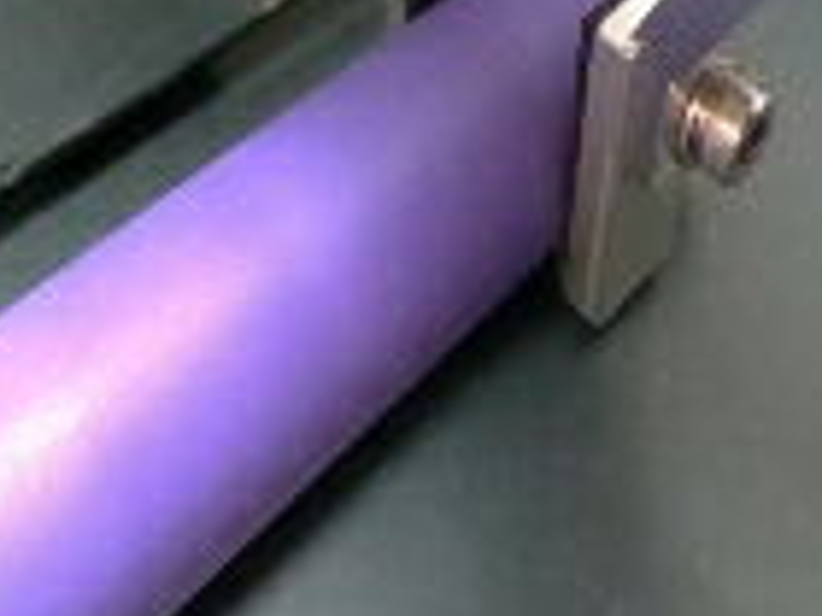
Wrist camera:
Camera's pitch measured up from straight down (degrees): 44
